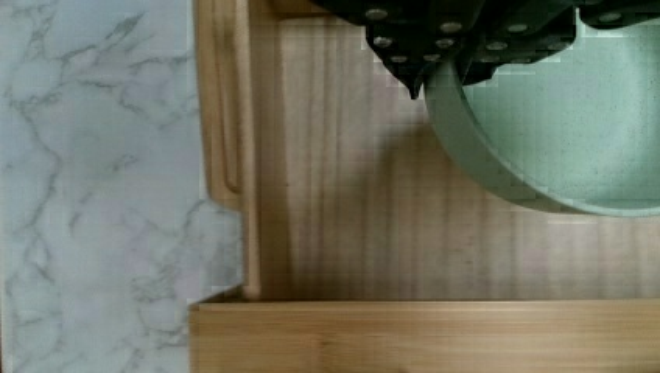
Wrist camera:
- Compared to the spot at pixel (266, 268), how much farther from the lens is the spot at pixel (326, 254)? (Unit: cm)
- 6.7 cm
- By how much does the camera's distance to the spot at pixel (215, 145) exceed its distance to the spot at pixel (262, 134)? (Unit: cm)
- 7.8 cm
- Give me the range from the camera to the spot at pixel (540, 227). (Unit: cm)
- 32.3 cm
- please estimate depth for the spot at pixel (388, 260)
(Unit: cm)
- 33.1 cm
- Length of the straight line joining the spot at pixel (266, 268) and the spot at pixel (540, 227)? (Unit: cm)
- 18.5 cm
- depth of the spot at pixel (299, 288)
(Unit: cm)
- 33.5 cm
